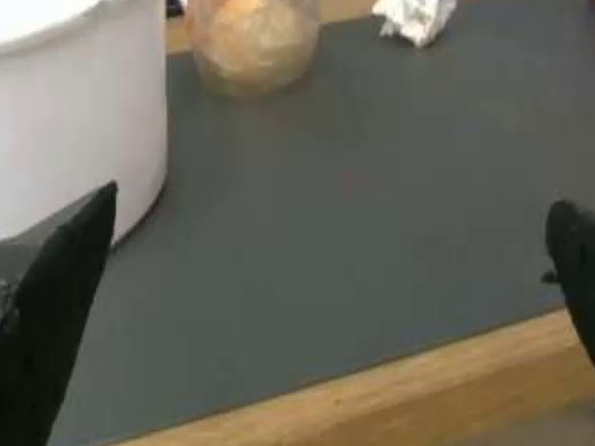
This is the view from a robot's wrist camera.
Point (149, 256) and point (142, 445): distance (centimeters)? Round it.
In the real scene, point (149, 256) and point (142, 445) are separated by 10 centimeters, point to point.
how far away is point (467, 227) from point (516, 235)
I need it in centimeters. Round it.
In the real scene, point (516, 235) and point (467, 227) are separated by 2 centimeters, point to point.
How far back from the lens is point (467, 227) (centimeters)? Round it.
Looking through the camera, point (467, 227) is about 26 centimeters away.
Which is closer: point (516, 235), point (433, 11)?
Checking point (516, 235) against point (433, 11), the one with less depth is point (516, 235).
Can you tell how much farther the camera is from point (571, 118) than from point (142, 445) (centimeters)? Round it.
Point (571, 118) is farther from the camera than point (142, 445) by 16 centimeters.
How much larger is the depth of point (149, 256) than that of point (329, 415) (centimeters)? Round it.
With point (329, 415) set to zero depth, point (149, 256) sits at 8 centimeters.
Distance of point (433, 11) relative to point (329, 415) (centimeters)? Round it.
Point (329, 415) and point (433, 11) are 34 centimeters apart.
